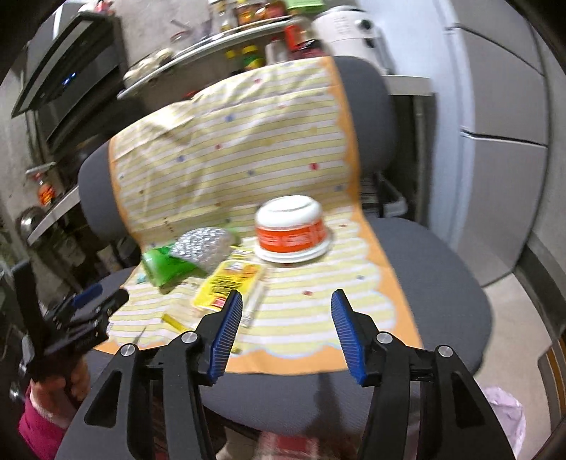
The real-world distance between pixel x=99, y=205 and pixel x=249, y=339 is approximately 55.8 cm.
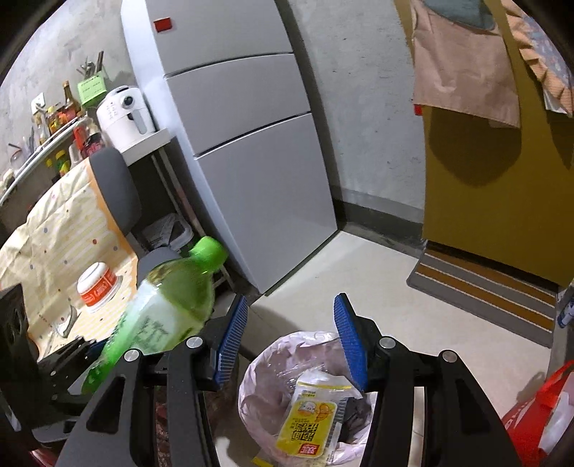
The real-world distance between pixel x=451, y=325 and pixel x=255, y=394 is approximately 65.0 cm.
